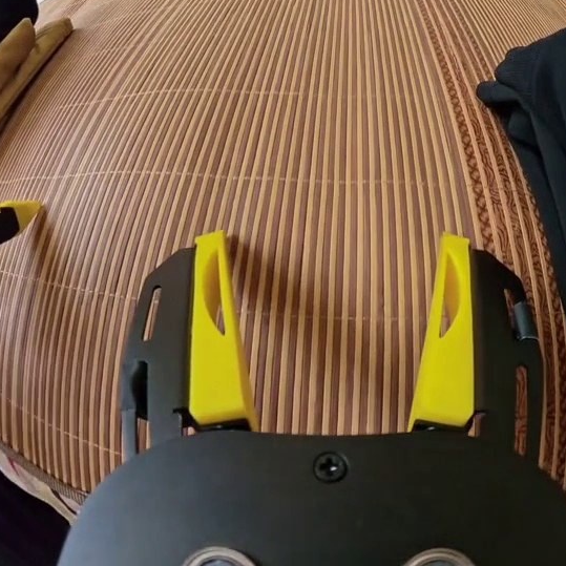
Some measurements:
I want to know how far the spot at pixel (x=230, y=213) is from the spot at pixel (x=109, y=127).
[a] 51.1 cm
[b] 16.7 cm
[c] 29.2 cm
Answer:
b
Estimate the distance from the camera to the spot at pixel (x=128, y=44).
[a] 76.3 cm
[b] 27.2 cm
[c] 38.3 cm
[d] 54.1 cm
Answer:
b
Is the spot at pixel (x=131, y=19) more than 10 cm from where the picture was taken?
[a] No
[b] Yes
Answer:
b
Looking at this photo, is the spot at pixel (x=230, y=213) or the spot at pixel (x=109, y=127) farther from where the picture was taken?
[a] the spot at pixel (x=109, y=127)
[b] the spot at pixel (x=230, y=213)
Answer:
a
